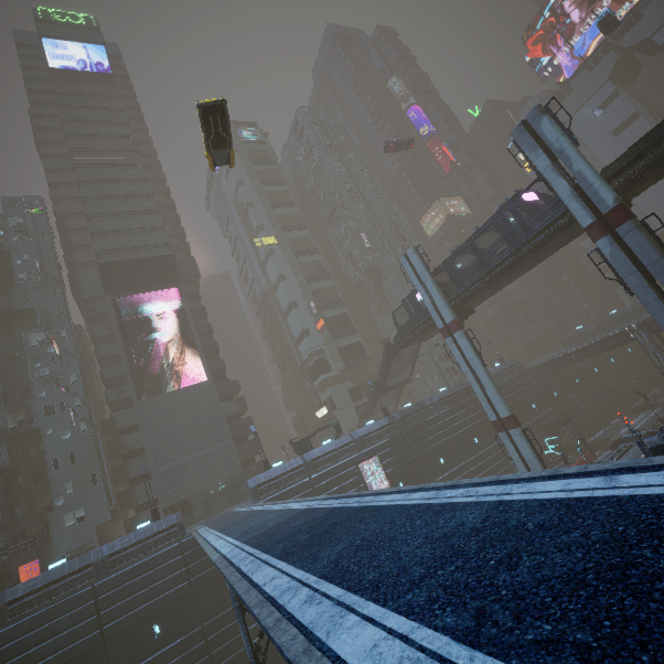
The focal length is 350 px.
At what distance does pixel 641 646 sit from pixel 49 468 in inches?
1915

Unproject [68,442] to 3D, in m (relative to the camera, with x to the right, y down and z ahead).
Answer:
(-29.03, 12.19, 38.42)

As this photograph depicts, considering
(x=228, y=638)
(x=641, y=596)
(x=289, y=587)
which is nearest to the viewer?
(x=641, y=596)

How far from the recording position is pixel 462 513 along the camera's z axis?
6.09 metres

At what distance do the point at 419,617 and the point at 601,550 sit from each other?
1.90 m

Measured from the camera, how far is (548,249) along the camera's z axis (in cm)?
2699

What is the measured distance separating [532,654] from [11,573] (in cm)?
4639

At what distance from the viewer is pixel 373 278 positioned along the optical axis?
249ft

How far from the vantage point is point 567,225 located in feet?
77.4

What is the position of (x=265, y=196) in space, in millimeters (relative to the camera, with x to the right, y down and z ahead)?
(-13572, -27408, 70784)

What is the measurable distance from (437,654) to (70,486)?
46.4m

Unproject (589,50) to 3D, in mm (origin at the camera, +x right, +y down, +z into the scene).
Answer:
(51502, -56507, 71134)

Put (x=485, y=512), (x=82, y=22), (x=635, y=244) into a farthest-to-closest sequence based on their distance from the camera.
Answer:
(x=82, y=22) → (x=635, y=244) → (x=485, y=512)

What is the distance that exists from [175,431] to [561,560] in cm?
4423

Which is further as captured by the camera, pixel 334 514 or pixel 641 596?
pixel 334 514

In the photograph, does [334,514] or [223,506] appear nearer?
[334,514]

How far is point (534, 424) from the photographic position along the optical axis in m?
47.9

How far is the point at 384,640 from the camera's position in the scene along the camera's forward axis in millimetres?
3590

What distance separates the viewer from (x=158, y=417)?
41.4 meters

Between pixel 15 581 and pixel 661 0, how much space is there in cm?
12181

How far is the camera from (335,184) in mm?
78914

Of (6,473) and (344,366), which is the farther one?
(344,366)

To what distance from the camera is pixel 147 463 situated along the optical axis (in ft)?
136
